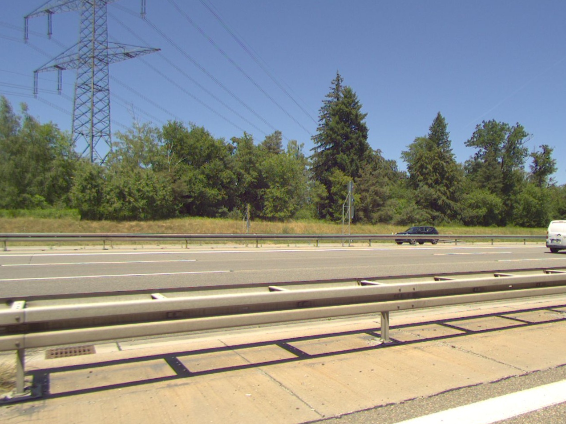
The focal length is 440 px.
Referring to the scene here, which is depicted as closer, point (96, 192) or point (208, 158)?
point (96, 192)

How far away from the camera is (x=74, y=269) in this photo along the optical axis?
1169cm

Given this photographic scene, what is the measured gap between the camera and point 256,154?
232ft

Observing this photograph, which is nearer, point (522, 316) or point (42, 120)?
point (522, 316)

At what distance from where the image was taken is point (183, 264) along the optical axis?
13375 millimetres

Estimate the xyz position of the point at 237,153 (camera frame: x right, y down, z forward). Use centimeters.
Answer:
(-717, -884, 6949)

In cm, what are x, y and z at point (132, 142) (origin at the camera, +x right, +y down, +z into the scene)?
(-2161, -966, 6389)

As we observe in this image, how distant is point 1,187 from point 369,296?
63.5 metres

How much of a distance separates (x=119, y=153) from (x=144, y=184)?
695 inches

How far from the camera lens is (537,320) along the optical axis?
6.40 meters

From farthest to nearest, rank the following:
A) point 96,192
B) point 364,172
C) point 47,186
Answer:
point 364,172
point 47,186
point 96,192

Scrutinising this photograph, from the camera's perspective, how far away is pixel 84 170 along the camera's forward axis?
52.4 metres

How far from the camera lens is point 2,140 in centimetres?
5744

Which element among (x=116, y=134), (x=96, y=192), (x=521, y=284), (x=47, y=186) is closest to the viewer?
(x=521, y=284)

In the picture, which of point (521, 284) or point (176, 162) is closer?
point (521, 284)

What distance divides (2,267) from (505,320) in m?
12.0

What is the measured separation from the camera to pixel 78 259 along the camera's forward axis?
14.2 metres

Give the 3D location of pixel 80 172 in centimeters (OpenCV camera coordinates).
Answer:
(-2366, -439, 5219)

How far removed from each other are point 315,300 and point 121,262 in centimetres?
1045

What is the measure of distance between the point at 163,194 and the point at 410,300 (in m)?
54.4

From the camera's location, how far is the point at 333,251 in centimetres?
1933

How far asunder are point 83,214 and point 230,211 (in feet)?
72.6

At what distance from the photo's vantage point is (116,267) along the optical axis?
12230mm
